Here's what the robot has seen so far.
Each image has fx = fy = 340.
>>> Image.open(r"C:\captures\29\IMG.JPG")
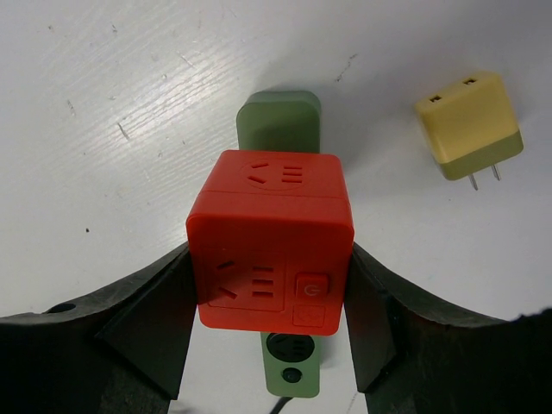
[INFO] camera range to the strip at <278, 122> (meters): 0.178
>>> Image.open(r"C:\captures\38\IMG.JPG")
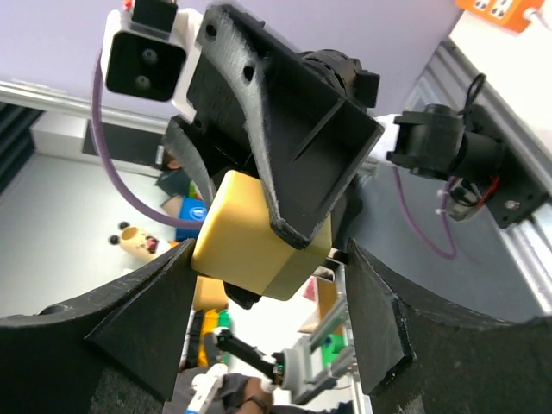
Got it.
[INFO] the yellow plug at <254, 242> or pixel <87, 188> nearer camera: yellow plug at <254, 242>
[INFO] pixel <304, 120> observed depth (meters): 0.156
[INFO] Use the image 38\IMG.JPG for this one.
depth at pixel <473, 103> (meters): 0.518
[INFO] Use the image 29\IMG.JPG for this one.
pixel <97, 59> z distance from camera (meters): 0.203
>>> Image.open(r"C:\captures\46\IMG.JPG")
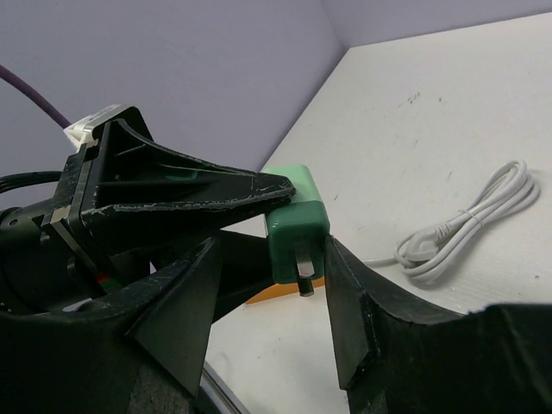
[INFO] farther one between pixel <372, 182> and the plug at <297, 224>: pixel <372, 182>
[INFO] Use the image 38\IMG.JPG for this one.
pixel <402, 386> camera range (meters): 0.073
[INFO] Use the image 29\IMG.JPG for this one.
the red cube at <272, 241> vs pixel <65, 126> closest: red cube at <272, 241>
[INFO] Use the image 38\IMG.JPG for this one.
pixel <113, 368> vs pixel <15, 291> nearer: pixel <113, 368>
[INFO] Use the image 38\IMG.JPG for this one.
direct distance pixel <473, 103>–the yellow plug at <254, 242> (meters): 0.528
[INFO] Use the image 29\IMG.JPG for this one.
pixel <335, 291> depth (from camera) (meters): 0.127
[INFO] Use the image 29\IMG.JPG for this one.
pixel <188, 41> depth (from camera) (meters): 0.192
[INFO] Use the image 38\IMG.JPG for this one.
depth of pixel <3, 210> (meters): 2.504
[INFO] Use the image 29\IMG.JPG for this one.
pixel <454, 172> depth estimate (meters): 0.185
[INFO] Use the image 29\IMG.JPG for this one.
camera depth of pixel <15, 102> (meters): 0.223
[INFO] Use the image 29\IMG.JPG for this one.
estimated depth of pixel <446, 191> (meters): 0.214
